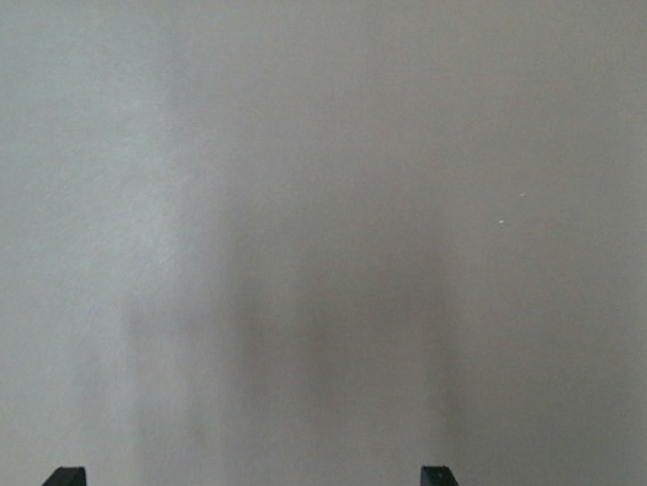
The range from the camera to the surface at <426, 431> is 295 mm.
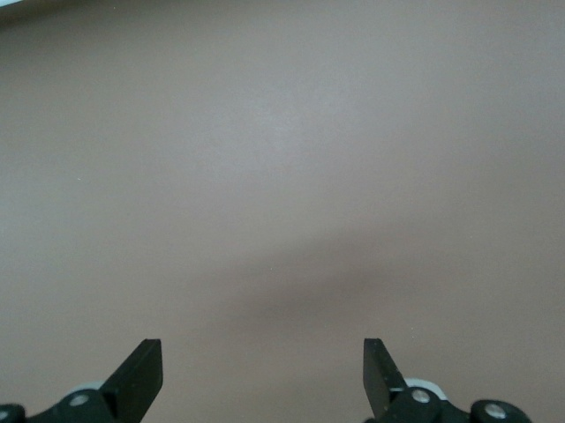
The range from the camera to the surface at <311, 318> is 585 mm.
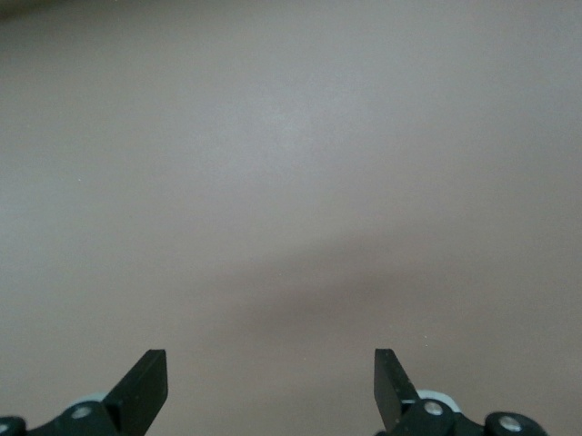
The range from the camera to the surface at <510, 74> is 527 mm.
